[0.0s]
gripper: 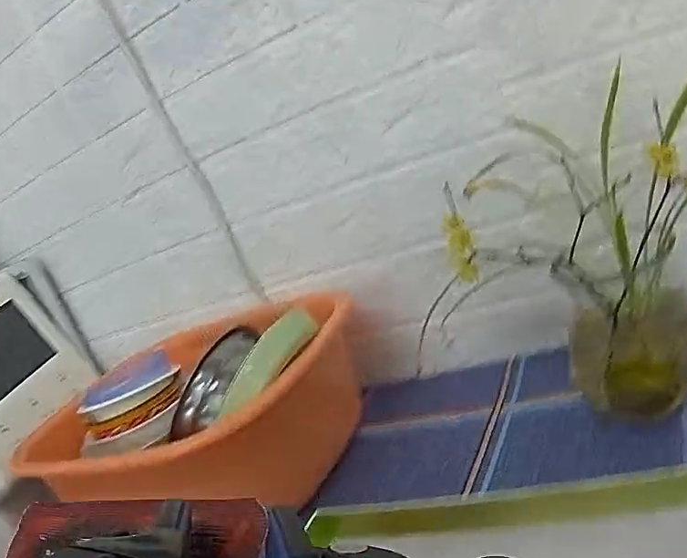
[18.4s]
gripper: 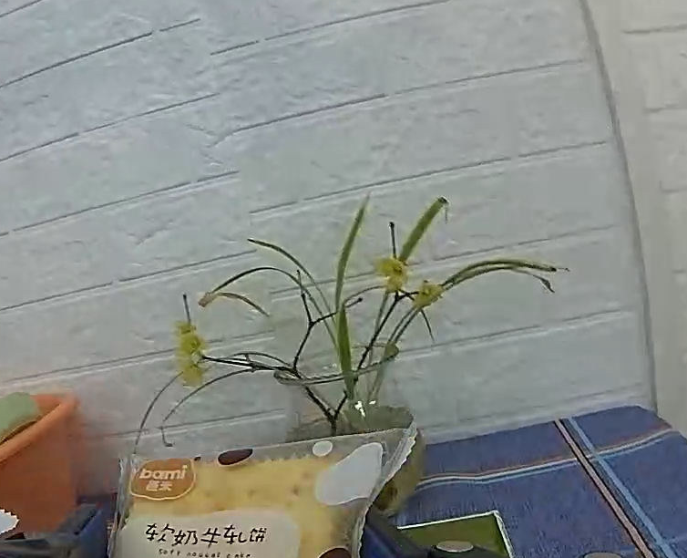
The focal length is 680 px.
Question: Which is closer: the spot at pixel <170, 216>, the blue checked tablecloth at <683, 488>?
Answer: Looks like the blue checked tablecloth at <683, 488>.

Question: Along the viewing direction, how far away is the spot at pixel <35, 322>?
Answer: The depth is 0.622 m.

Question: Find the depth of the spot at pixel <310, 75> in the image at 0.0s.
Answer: That's 0.593 m.

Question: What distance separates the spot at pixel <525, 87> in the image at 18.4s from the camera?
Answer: It's roughly 0.571 m from the lens.

